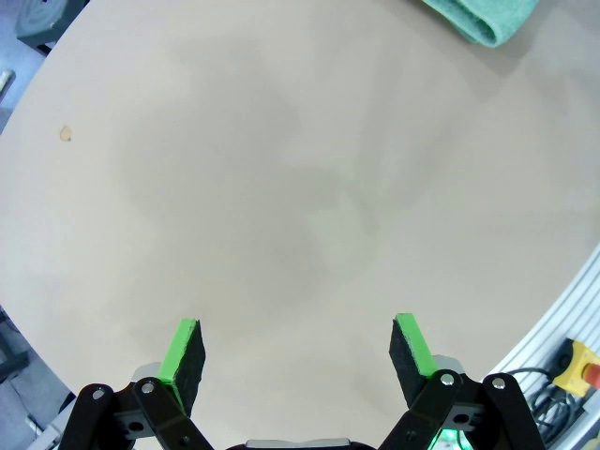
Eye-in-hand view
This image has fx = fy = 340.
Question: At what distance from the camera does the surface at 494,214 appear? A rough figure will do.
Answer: Roughly 28cm

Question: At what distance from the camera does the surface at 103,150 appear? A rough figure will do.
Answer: Roughly 29cm

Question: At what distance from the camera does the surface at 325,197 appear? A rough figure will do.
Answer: Roughly 28cm

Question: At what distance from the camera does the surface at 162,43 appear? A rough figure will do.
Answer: Roughly 27cm

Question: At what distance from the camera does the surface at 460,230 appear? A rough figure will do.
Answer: Roughly 28cm

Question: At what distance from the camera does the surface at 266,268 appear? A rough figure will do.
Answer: Roughly 29cm

